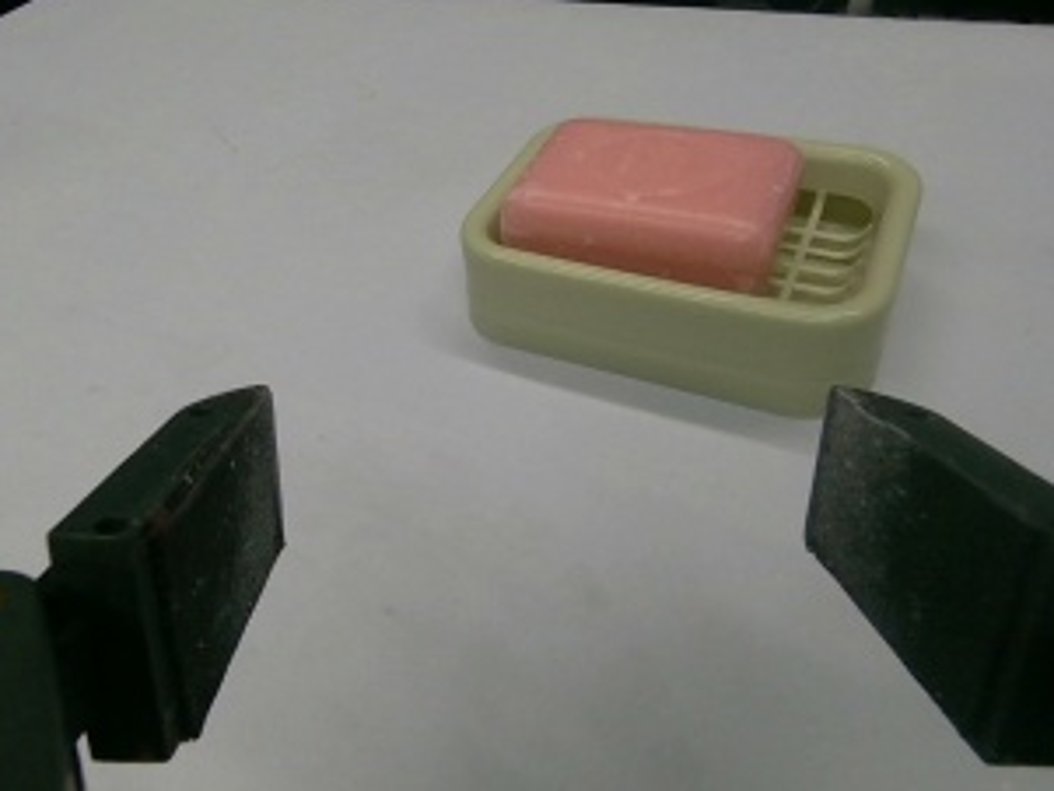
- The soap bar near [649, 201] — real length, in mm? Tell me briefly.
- The estimated length of the soap bar near [649, 201] is 73 mm.
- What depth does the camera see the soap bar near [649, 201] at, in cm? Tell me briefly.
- The z-distance from the camera to the soap bar near [649, 201] is 20.6 cm.
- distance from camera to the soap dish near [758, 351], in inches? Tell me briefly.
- The depth of the soap dish near [758, 351] is 7.7 in.
